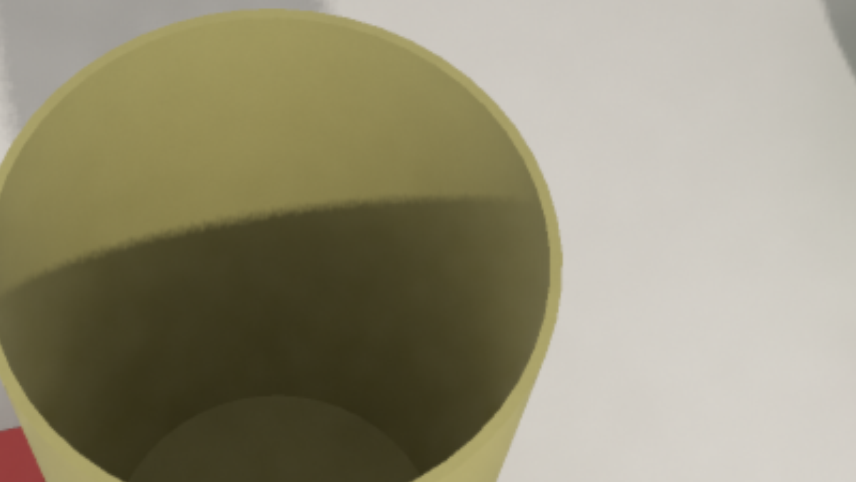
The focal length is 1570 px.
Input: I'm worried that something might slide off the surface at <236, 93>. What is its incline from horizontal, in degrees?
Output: 89
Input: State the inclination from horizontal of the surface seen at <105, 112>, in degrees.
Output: 89
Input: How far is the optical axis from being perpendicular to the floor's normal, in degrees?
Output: 61
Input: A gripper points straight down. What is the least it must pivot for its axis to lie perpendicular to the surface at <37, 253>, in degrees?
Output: 89
